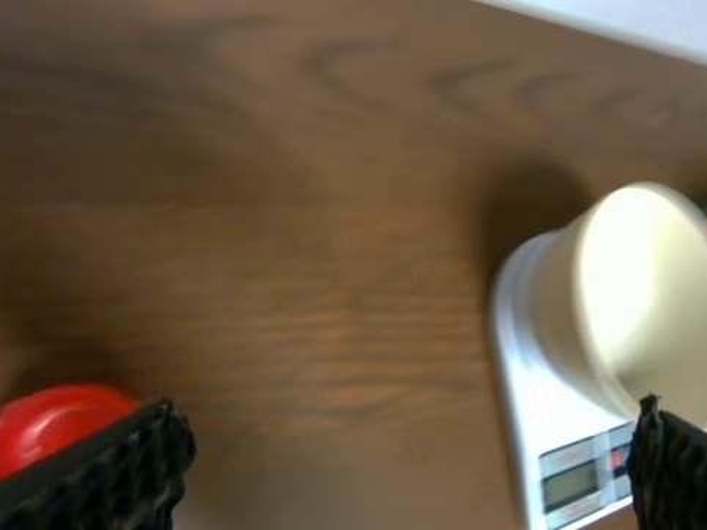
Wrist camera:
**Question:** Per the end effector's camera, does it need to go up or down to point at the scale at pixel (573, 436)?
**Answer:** down

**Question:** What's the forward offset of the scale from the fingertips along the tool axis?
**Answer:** around 0.199 meters

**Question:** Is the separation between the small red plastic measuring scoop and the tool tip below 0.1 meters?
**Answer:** no

